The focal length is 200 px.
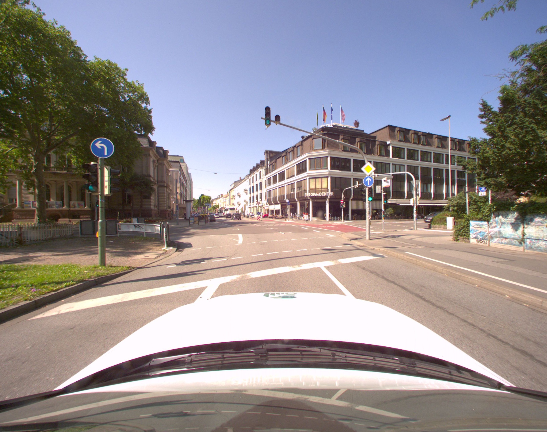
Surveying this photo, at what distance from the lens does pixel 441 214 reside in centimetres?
1912

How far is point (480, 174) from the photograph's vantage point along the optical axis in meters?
9.26

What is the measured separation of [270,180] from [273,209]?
1039 cm

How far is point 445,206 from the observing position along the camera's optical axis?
19.3 metres

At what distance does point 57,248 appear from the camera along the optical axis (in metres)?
8.60

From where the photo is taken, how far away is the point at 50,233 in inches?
432

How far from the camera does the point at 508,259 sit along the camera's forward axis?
6.16 metres

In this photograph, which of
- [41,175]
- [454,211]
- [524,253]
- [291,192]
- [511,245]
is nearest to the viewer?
[524,253]

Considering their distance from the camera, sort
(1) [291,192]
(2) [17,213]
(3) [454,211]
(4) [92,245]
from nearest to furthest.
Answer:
1. (4) [92,245]
2. (3) [454,211]
3. (2) [17,213]
4. (1) [291,192]

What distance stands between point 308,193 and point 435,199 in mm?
27349

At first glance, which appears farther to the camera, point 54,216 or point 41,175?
point 54,216

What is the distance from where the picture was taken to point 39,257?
6.89 metres

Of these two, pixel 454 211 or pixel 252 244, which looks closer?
pixel 252 244

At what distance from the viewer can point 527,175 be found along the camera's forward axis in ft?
22.1

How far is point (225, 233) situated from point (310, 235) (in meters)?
6.46

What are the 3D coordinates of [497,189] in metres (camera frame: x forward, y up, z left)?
(8.79, 1.08, -9.46)

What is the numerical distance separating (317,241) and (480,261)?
6.52 meters

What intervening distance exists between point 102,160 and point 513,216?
14349 mm

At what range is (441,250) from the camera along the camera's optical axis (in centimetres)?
771

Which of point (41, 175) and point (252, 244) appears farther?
point (41, 175)

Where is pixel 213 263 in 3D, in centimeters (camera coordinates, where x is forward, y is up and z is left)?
(672, -158, 209)

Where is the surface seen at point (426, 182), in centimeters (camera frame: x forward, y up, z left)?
(4378, 675, -3198)

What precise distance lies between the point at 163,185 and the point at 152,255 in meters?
36.1
